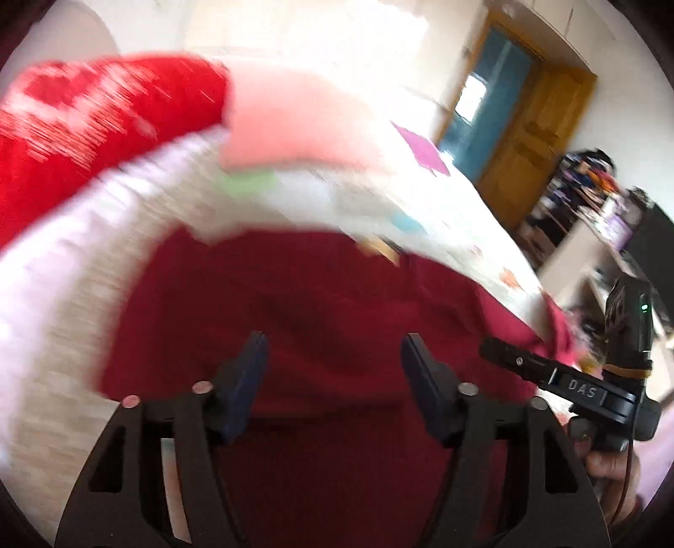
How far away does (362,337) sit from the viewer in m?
0.220

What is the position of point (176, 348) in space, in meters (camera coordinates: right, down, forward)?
(-0.121, 0.056, 0.168)

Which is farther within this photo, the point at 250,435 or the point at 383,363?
the point at 383,363

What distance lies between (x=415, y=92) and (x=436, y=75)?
0.819 ft

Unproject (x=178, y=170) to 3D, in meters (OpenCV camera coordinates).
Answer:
(-0.264, -0.179, 0.356)

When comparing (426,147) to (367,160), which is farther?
(426,147)

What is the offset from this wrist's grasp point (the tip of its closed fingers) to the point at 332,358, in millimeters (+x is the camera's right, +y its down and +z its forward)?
(-1, 30, 66)

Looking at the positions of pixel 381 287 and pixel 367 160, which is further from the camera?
pixel 367 160

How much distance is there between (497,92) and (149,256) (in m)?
3.534

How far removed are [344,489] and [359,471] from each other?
0.66 inches

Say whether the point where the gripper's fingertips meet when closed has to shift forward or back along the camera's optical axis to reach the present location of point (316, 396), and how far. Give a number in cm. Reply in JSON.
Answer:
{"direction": "forward", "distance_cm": 4.0}

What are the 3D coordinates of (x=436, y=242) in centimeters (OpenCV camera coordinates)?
(16.6, -5.4, 39.2)

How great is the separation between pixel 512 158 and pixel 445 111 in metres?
0.942

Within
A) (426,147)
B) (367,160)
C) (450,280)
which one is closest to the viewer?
(450,280)

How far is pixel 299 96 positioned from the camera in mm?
377

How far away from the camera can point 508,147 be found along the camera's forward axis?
2.217m

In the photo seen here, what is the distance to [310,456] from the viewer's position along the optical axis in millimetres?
141

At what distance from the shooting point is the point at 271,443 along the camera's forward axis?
14.2 centimetres

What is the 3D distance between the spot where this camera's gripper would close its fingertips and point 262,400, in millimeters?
75

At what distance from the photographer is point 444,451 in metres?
0.157

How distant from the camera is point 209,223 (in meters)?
0.286

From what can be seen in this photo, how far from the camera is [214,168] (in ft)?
1.191

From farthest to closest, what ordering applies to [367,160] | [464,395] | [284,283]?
[367,160] → [284,283] → [464,395]

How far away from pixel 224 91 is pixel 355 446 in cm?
64.9

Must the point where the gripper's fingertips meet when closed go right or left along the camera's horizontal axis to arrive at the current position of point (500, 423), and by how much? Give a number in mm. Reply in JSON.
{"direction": "right", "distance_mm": 53}

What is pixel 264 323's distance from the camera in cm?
20.3

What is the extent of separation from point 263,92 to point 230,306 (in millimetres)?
405
